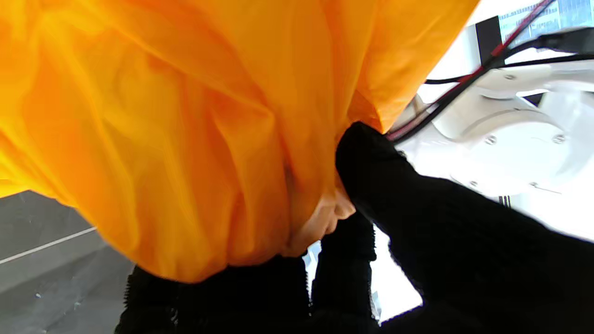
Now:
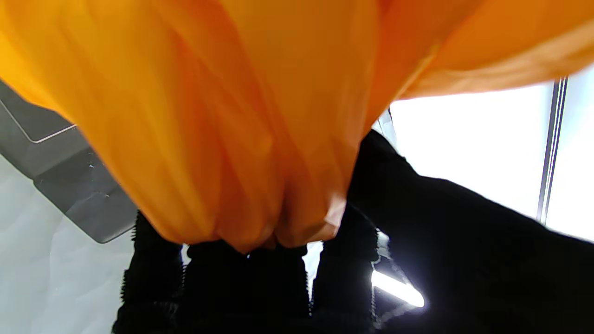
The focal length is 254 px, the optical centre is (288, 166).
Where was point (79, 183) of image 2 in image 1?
[19, 316]
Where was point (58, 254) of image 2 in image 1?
out of view
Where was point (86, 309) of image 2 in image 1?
out of view
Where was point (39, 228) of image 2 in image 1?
out of view
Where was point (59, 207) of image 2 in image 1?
out of view
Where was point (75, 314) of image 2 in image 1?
out of view
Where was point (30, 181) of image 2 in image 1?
out of view
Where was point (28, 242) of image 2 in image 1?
out of view
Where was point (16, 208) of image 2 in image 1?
out of view
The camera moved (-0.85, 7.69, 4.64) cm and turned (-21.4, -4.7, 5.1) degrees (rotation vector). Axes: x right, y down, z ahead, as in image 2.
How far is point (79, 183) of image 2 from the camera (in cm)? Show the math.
In image 1: (19, 316)
Lens distortion: too large to triangulate
Estimated depth ≈ 43.0 cm
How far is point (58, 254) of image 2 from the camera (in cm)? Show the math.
In image 1: out of view, so can't triangulate
Estimated depth ≈ 41.4 cm
